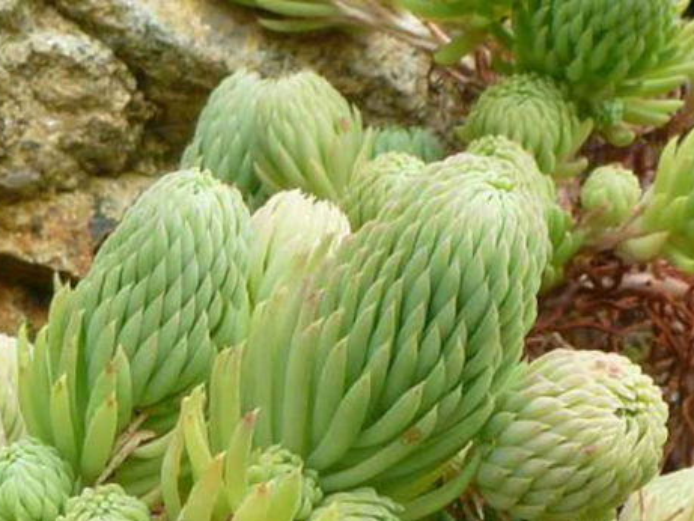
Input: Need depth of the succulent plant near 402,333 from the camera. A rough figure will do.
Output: 30 cm, roughly.
